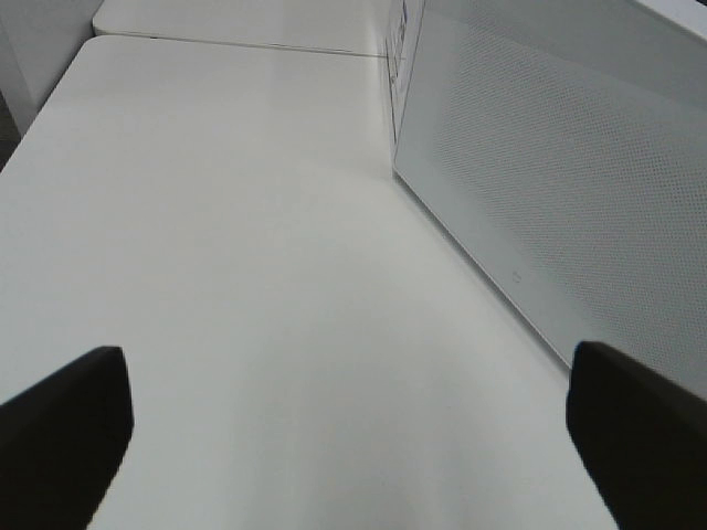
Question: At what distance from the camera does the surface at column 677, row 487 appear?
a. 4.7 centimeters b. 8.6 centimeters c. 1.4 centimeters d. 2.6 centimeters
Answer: b

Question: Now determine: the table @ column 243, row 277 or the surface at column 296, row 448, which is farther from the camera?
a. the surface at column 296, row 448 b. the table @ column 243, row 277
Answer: b

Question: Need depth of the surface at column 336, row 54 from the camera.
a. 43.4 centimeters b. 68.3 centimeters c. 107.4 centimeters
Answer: b

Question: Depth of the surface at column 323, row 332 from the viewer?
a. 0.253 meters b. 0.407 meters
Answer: b

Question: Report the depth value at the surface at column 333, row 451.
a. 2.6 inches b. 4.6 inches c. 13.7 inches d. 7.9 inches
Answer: c

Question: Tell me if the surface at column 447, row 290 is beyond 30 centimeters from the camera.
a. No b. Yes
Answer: b

